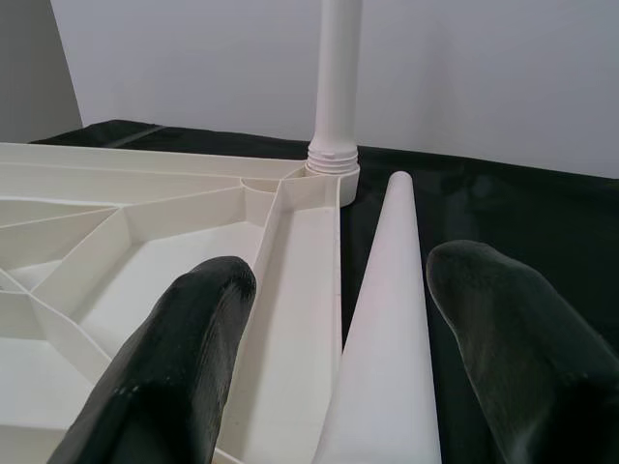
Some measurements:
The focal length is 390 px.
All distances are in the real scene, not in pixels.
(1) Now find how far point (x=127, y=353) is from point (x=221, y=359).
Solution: 18 mm
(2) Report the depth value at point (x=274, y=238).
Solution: 304 mm
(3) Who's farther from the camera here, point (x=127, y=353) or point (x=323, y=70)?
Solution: Point (x=323, y=70)
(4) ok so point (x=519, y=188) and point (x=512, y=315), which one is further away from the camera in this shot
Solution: Point (x=519, y=188)
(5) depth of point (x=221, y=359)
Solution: 75 mm
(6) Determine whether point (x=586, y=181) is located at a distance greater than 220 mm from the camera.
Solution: Yes
